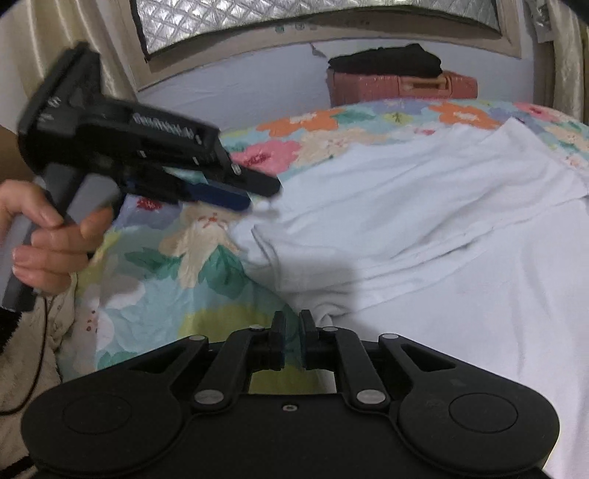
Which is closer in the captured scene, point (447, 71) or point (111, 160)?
point (111, 160)

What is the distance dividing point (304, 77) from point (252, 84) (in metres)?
0.187

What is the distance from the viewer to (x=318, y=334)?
0.100 m

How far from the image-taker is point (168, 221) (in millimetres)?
358

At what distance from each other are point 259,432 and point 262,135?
563 mm

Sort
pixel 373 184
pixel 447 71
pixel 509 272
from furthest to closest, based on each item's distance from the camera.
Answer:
1. pixel 447 71
2. pixel 373 184
3. pixel 509 272

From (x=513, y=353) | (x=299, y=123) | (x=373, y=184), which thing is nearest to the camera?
(x=513, y=353)

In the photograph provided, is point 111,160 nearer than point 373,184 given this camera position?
Yes

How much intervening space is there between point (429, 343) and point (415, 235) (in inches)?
4.26

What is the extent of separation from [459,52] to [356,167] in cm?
101.8

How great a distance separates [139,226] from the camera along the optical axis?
351 millimetres

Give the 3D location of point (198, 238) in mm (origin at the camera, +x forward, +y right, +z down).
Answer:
(292, -100, -18)

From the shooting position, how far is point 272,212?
0.288 metres

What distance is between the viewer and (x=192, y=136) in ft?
0.435

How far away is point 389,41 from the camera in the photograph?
72.4 cm

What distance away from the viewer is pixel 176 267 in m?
0.285

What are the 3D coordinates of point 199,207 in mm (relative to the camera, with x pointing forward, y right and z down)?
(345, -118, -63)

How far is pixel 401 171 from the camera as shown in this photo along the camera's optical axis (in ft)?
1.011

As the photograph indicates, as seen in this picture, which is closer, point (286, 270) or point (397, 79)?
point (286, 270)

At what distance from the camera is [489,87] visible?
813 millimetres

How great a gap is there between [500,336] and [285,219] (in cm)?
22.5

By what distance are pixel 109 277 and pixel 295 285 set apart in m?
0.221

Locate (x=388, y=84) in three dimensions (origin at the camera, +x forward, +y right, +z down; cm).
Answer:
(58.7, 26.1, -45.0)
